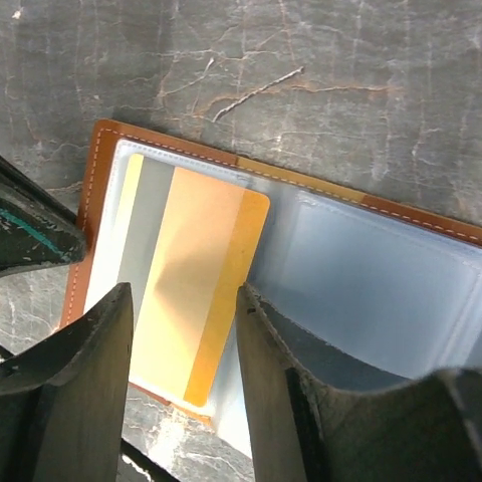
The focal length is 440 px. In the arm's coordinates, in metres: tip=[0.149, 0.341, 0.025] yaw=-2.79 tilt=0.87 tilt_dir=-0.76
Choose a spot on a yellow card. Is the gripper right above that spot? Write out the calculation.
Yellow card: at (199, 271)
Going straight down, the gripper lands at: (196, 285)
Error right in the image ≈ 0.001 m
Error up in the image ≈ 0.005 m
Image right, in the arm's axes = (cos(yaw), sin(yaw)) = (cos(-2.79), sin(-2.79)) = (-0.939, -0.344)
Image up, in the arm's axes = (-sin(yaw), cos(yaw)) = (0.344, -0.939)
Move = error right × image right + error up × image up = 0.001 × (-0.939, -0.344) + 0.005 × (0.344, -0.939) = (0.001, -0.005) m
Goal = tip + move = (0.149, 0.341) + (0.001, -0.005) = (0.150, 0.336) m
Distance to move = √(0.001² + (-0.005)²) = 0.005 m
Lined up (within 0.02 m)? 0.005 < 0.02, so yes
